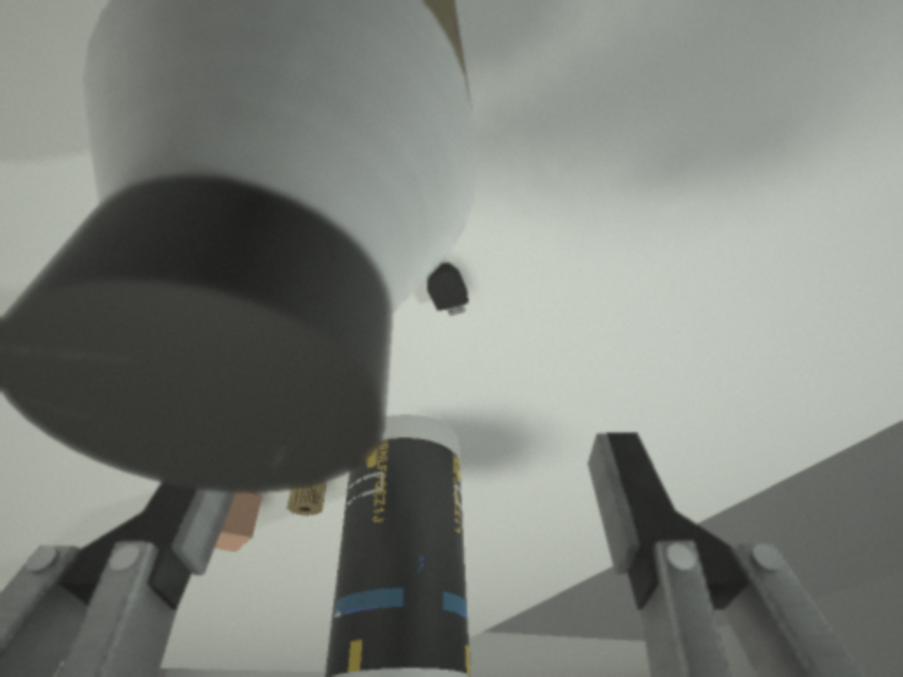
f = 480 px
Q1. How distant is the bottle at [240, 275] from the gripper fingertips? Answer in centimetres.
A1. 8.6 cm

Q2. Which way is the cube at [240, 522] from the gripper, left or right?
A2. left

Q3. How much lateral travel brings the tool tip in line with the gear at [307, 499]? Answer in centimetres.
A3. left by 8.7 cm

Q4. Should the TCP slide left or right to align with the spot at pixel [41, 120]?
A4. left

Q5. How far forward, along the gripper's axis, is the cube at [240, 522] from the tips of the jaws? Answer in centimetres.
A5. 9.6 cm

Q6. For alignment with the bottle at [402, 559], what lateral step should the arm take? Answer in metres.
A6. left by 0.014 m

